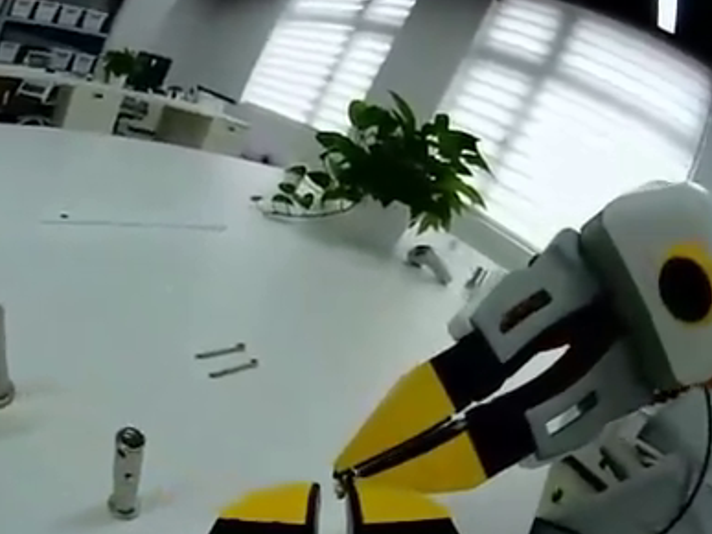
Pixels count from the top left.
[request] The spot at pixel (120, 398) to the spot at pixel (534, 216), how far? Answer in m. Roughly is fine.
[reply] 2.4 meters
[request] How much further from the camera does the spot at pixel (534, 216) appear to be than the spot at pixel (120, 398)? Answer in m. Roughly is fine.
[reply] 2.0 meters
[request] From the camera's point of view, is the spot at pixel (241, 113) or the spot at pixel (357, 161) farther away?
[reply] the spot at pixel (241, 113)
